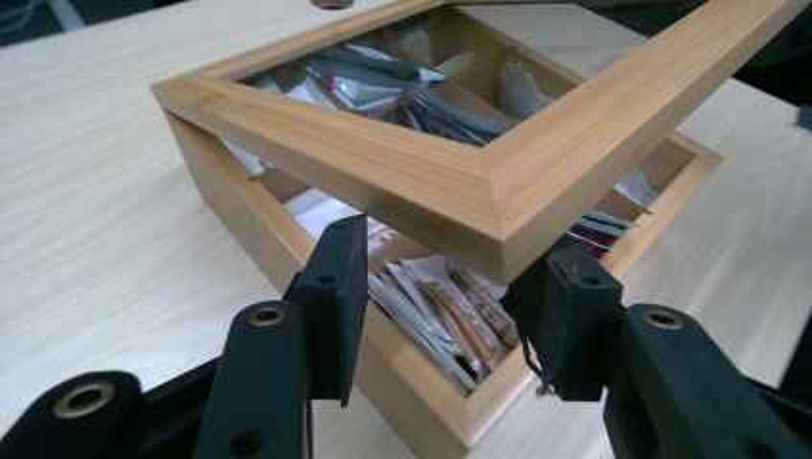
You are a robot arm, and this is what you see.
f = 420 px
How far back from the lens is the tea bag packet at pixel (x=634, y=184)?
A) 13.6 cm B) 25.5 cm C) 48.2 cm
B) 25.5 cm
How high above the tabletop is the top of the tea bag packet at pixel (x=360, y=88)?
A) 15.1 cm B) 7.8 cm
B) 7.8 cm
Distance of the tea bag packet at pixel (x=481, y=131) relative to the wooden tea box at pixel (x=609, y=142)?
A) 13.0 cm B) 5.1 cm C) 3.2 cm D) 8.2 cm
A) 13.0 cm
